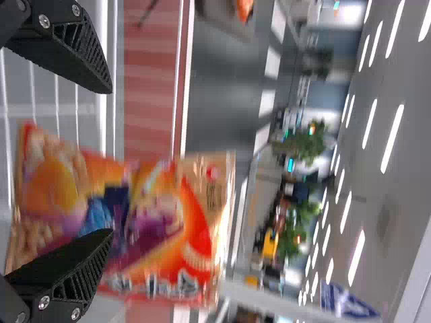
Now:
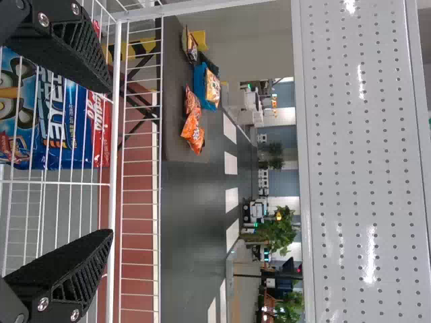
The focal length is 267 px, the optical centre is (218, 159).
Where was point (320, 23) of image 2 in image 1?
out of view
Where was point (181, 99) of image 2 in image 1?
out of view
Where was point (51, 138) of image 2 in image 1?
out of view
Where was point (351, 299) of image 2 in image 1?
out of view
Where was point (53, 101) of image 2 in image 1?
out of view
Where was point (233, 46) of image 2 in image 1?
out of view
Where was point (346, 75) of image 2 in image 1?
out of view
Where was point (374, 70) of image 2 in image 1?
out of view
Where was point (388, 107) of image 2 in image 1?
out of view
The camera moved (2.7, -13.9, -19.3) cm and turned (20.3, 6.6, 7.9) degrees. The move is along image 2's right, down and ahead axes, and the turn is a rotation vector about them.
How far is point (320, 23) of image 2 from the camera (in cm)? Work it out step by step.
In image 1: out of view, so can't triangulate
Depth: about 45.0 cm
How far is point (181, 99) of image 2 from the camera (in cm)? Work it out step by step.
In image 1: out of view, so can't triangulate
Depth: about 141.0 cm
